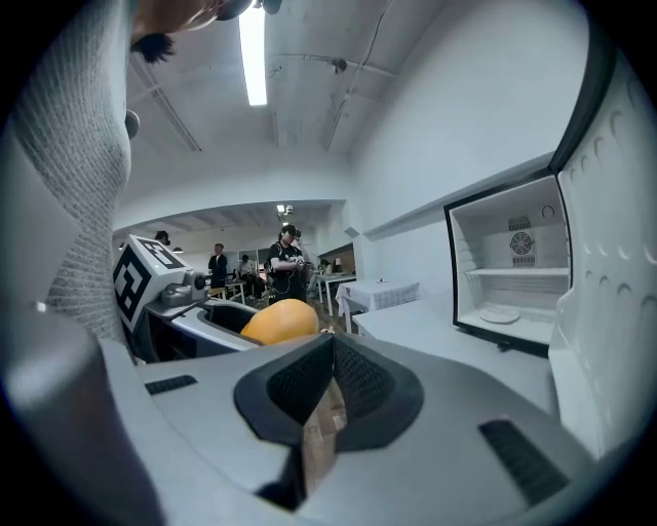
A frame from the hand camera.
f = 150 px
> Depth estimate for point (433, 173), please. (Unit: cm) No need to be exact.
about 112 cm
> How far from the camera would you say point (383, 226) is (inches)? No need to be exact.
about 82 in
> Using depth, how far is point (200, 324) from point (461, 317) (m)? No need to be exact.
about 0.72 m
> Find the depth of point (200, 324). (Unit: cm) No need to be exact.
about 11 cm
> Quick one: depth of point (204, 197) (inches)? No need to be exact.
about 82 in
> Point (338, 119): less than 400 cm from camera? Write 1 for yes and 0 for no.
1
